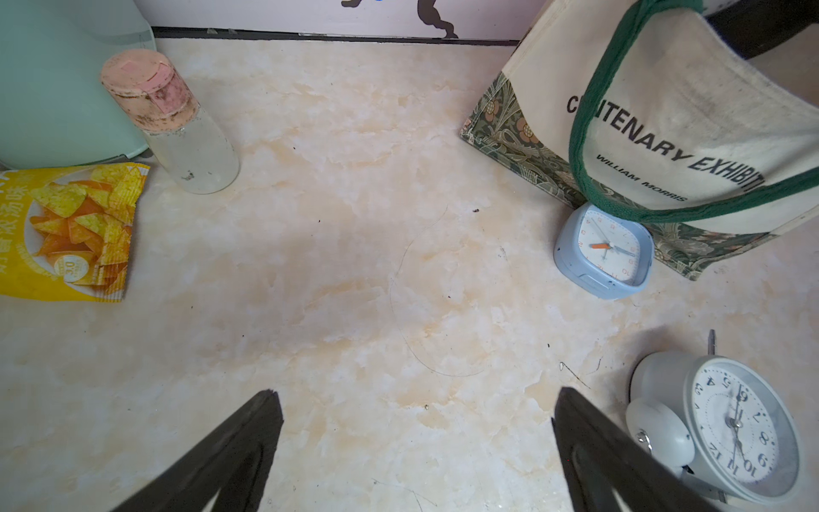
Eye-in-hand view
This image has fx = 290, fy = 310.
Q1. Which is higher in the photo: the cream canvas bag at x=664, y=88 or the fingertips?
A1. The cream canvas bag at x=664, y=88.

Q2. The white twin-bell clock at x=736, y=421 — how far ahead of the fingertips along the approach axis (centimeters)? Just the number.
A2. 9.4

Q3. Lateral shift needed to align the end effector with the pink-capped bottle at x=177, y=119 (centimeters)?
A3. left 19.3

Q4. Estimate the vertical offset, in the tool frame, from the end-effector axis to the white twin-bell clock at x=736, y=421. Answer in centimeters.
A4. down 15.2

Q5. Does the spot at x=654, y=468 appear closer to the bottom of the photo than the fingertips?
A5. Yep.

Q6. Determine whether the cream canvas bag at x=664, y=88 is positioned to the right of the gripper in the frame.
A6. Yep.

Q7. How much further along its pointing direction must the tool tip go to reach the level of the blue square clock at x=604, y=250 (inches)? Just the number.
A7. 8.7

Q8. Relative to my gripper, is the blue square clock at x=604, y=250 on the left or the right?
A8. right

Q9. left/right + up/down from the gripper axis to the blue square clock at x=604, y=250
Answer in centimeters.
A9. right 21.4, then down 6.1

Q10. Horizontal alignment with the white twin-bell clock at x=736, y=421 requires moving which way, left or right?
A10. right

